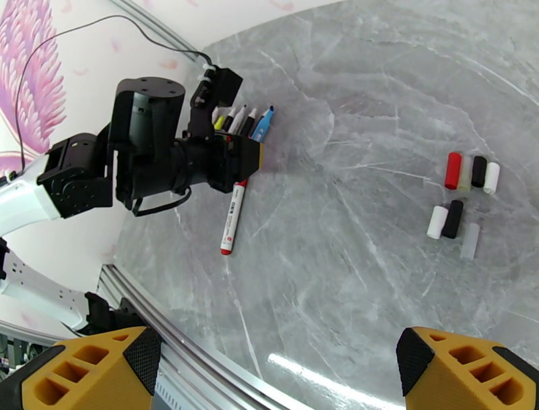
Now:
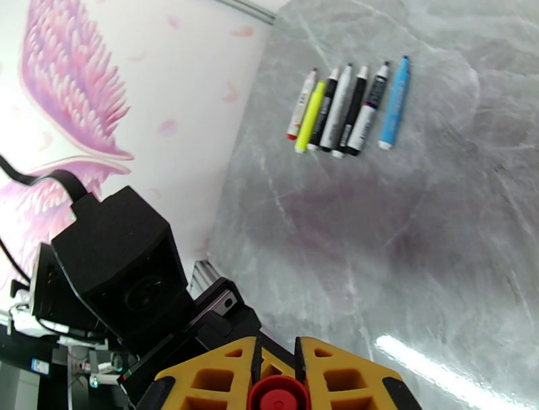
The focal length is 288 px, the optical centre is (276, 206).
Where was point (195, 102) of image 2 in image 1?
hidden
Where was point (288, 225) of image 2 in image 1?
[182, 227]
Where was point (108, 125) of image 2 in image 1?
[46, 128]
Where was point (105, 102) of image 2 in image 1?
[47, 107]
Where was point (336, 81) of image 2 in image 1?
[232, 118]
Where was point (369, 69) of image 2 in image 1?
[258, 111]
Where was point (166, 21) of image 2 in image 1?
[110, 43]
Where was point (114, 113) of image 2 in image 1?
[53, 119]
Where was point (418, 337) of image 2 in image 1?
[276, 302]
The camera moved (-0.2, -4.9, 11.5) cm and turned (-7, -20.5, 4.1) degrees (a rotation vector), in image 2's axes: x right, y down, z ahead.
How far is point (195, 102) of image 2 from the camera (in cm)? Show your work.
Same point in image 1: hidden, so can't triangulate
Depth by eye ≈ 66.5 cm
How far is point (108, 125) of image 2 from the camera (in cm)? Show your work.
Same point in image 1: (46, 128)
Lens distortion: too large to triangulate
Depth by eye ≈ 57.6 cm
